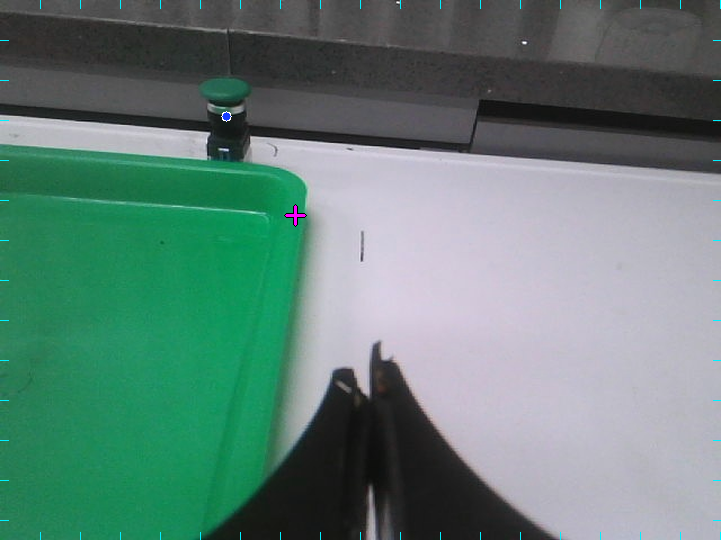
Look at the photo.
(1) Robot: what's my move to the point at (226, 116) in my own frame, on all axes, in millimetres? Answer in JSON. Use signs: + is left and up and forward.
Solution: {"left_mm": 102, "up_mm": 24, "forward_mm": 327}
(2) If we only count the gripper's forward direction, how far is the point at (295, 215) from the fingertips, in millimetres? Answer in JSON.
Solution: {"result_mm": 257}
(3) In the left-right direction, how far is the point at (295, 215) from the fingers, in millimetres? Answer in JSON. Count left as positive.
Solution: {"left_mm": 46}
